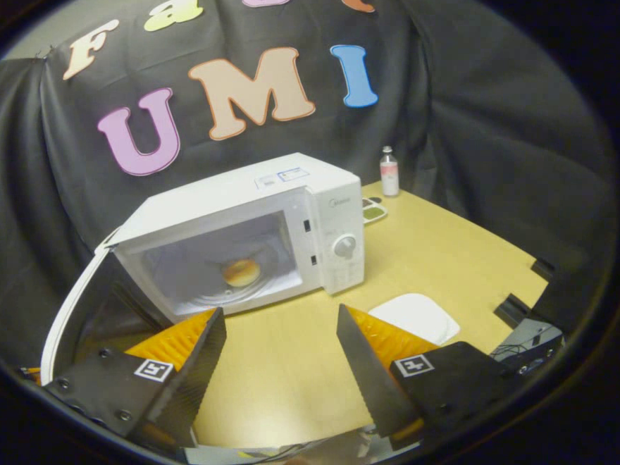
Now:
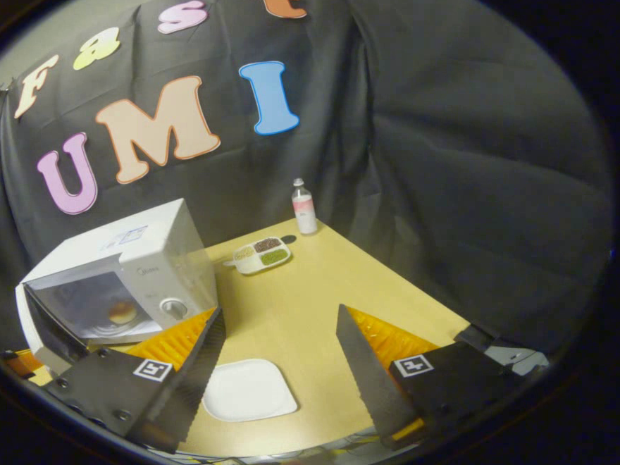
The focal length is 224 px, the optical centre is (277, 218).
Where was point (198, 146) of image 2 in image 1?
[295, 110]
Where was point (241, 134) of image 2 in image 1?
[331, 104]
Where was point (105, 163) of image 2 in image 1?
[193, 120]
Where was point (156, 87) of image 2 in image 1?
[253, 52]
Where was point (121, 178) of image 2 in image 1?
[215, 134]
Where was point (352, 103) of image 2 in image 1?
[416, 90]
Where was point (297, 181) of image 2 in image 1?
[386, 148]
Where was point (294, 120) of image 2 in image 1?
[375, 98]
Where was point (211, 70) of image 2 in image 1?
[305, 44]
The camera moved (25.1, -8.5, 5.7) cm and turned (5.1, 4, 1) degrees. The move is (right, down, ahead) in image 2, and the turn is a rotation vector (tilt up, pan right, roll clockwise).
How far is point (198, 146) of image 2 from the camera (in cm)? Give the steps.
In image 1: (295, 110)
Lens distortion: too large to triangulate
Estimated depth ≈ 62.5 cm
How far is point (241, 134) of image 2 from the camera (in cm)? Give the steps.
In image 1: (331, 104)
Lens distortion: too large to triangulate
Estimated depth ≈ 65.0 cm
